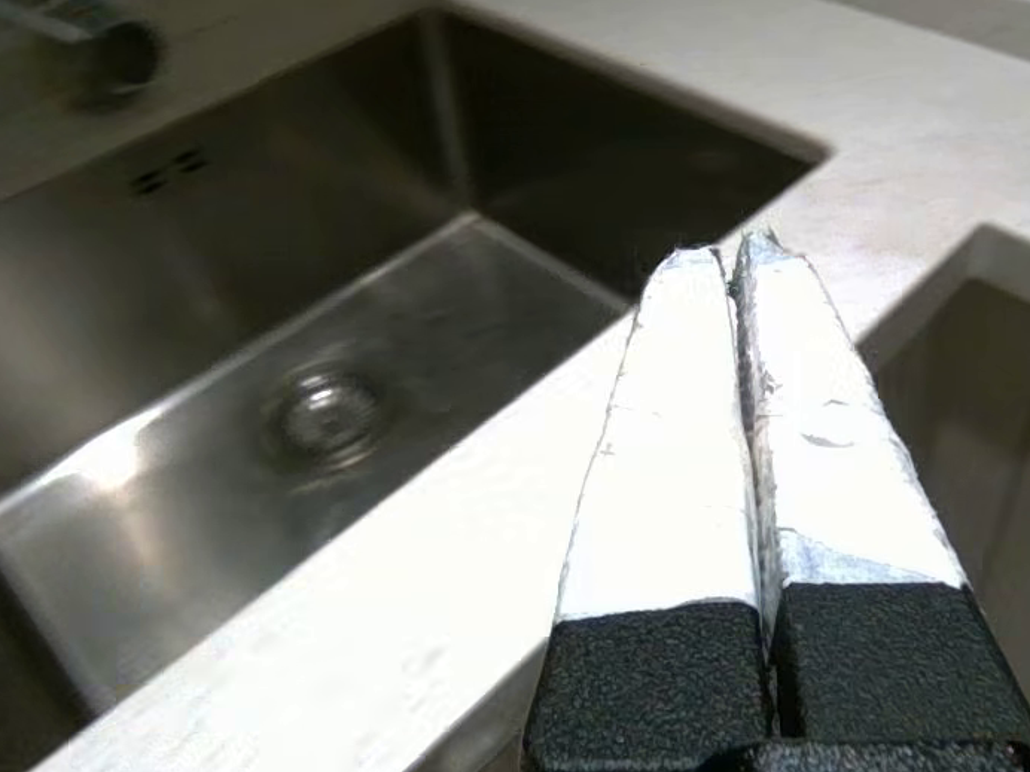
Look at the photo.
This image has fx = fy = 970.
gripper opening for the sink drain near column 325, row 409 (centimetres): 9
depth of the sink drain near column 325, row 409 (centimetres): 74
